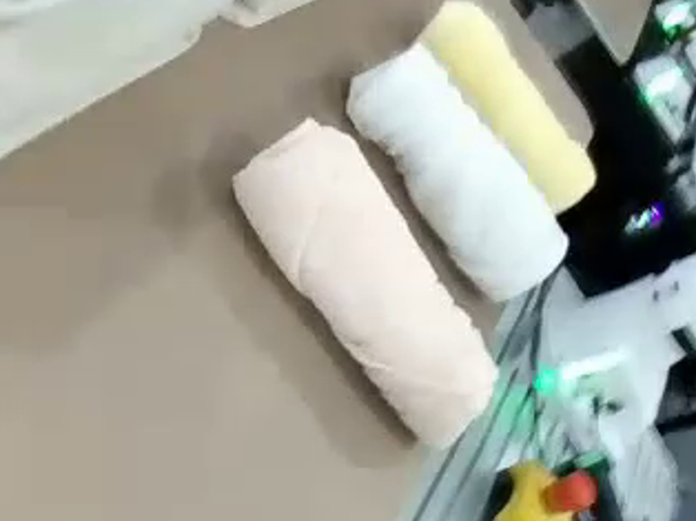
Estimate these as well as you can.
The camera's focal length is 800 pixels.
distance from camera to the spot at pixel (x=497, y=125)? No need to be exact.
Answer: Around 738 mm.
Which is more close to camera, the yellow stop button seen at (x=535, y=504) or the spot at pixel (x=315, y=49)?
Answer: It's the spot at pixel (x=315, y=49).
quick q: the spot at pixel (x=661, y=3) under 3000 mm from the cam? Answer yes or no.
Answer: yes
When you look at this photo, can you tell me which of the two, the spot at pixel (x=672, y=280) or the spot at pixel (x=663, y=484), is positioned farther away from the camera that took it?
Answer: Farther: the spot at pixel (x=663, y=484)
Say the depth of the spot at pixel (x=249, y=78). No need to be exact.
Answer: The camera is 562 mm from the spot at pixel (x=249, y=78).
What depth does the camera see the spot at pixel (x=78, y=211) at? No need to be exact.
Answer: Depth: 409 mm.
